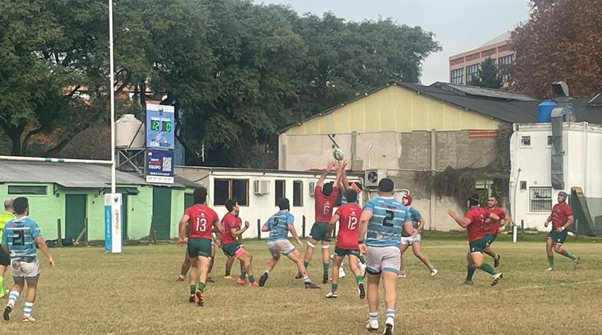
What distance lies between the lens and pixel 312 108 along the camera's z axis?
6060cm

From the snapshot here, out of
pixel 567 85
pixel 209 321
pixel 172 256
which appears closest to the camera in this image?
pixel 209 321

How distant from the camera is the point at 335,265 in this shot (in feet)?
62.0

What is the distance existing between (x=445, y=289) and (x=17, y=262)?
836cm

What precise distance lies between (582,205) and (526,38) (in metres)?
11.6

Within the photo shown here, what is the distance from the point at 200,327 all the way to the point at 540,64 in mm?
42061

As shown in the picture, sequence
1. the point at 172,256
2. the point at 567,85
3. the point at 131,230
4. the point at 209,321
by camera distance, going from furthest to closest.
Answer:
1. the point at 567,85
2. the point at 131,230
3. the point at 172,256
4. the point at 209,321

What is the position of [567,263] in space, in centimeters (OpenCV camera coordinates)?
(638, 229, 2852)

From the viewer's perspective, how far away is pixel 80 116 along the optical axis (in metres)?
48.9

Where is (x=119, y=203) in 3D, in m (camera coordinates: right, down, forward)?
(-5.31, 1.06, 34.56)

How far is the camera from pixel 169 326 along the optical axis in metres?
14.8

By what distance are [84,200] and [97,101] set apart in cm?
794

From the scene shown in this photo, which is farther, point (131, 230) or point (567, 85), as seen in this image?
point (567, 85)

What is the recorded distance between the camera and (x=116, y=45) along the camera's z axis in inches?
1879

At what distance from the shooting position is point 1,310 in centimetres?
1680

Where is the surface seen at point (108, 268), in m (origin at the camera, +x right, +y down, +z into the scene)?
(-4.34, 2.27, 26.51)

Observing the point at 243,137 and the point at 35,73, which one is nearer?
the point at 35,73

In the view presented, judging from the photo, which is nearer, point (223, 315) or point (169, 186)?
point (223, 315)

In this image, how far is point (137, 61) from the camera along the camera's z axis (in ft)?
157

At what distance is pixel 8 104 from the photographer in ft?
147

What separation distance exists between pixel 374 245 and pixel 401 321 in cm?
210

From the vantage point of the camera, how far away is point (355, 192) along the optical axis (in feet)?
55.6

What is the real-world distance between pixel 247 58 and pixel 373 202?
44338 millimetres
